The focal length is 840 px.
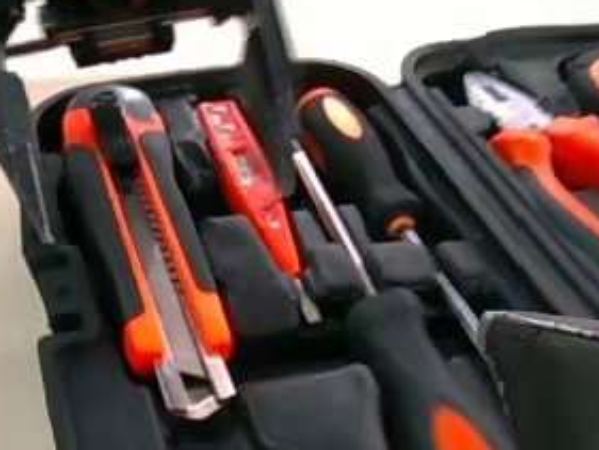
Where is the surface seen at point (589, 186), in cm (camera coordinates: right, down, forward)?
(9.9, -1.3, 31.3)

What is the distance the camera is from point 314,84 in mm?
360

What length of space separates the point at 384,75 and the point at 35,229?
8.54 inches

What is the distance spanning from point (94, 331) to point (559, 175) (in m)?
0.18

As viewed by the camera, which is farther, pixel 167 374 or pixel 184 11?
pixel 184 11

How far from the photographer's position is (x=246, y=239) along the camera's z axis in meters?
0.27

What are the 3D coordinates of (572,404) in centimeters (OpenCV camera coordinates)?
(2.7, 1.8, 8.7)

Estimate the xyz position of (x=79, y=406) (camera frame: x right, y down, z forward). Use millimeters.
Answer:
(-56, 47, 212)

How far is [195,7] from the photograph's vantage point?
0.28 m

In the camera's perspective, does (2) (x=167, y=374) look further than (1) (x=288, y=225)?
No

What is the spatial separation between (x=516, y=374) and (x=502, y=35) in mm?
306

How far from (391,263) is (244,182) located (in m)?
0.06

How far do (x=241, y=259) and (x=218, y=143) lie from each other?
6.5cm

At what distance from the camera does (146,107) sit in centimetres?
30.3

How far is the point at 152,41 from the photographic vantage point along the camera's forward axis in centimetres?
28.9

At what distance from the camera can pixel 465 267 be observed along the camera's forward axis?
26.6 cm

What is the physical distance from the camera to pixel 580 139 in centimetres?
31.9

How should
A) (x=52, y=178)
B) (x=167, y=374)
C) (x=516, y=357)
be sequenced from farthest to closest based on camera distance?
(x=52, y=178) → (x=167, y=374) → (x=516, y=357)

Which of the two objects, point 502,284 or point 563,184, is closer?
point 502,284

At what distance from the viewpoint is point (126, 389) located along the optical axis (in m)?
0.22

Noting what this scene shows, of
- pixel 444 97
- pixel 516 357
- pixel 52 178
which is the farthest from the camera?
pixel 444 97

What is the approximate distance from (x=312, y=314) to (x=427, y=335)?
0.109ft

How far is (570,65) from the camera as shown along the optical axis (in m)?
0.38
